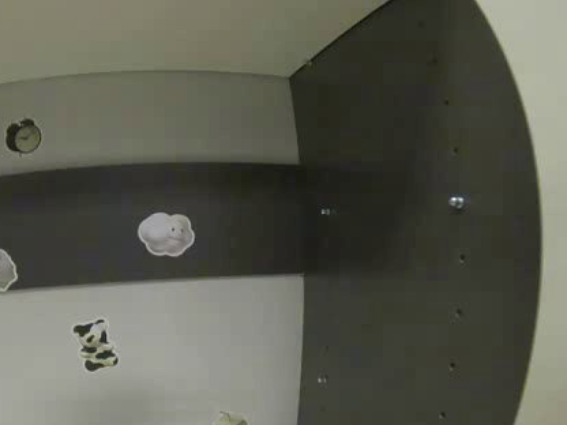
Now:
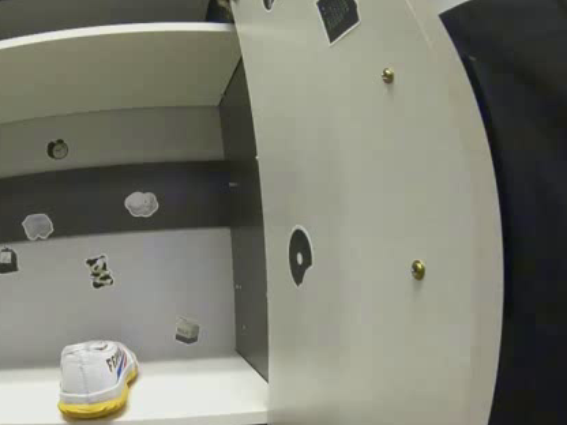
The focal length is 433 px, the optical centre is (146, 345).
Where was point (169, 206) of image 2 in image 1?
[211, 238]
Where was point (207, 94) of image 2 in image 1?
[281, 54]
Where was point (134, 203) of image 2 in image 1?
[153, 233]
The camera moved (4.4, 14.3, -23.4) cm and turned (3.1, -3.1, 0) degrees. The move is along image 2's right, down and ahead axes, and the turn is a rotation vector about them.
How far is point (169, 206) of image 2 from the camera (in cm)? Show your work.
Match in image 1: (211, 238)
Lens distortion: too large to triangulate
Depth by eye ≈ 60.5 cm
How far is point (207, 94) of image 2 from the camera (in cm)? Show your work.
Match in image 1: (281, 54)
Lens distortion: too large to triangulate
Depth by eye ≈ 52.0 cm
